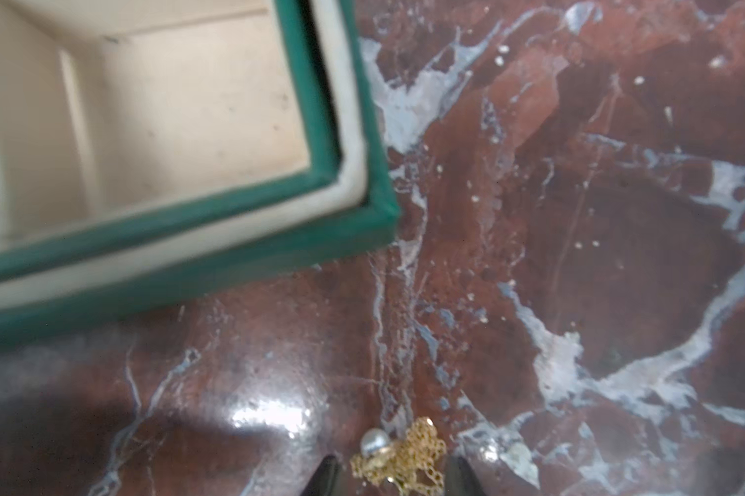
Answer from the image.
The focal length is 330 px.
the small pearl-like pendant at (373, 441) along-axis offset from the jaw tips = 0.6 in
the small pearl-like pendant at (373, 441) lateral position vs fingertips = left: 0.3 in
